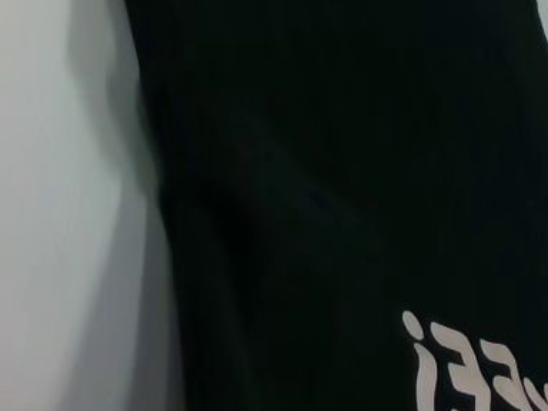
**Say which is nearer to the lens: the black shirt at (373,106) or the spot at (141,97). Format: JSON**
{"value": "spot at (141,97)"}

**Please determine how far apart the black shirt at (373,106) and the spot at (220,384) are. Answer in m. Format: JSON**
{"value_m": 0.215}

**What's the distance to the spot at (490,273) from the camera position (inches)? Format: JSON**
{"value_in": 18.0}

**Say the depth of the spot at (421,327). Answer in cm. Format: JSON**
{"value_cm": 37.5}

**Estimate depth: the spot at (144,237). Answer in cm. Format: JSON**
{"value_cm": 26.9}

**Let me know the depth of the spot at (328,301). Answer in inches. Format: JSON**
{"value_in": 12.5}

